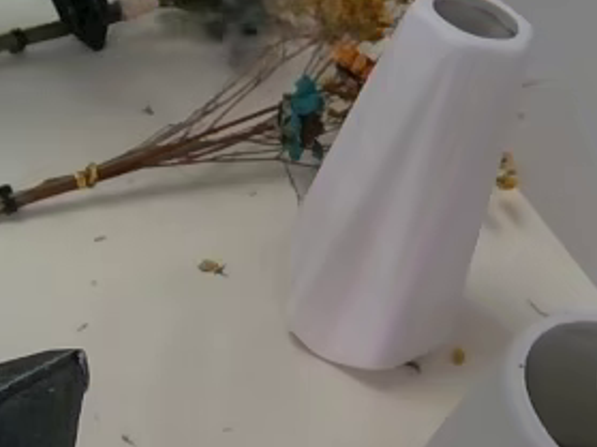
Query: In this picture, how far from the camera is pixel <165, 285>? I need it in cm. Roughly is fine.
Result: 36 cm.
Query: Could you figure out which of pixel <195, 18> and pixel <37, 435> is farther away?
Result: Pixel <195, 18>.
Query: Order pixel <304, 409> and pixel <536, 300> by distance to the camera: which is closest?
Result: Pixel <304, 409>.
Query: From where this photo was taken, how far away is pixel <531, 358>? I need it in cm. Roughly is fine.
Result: 19 cm.
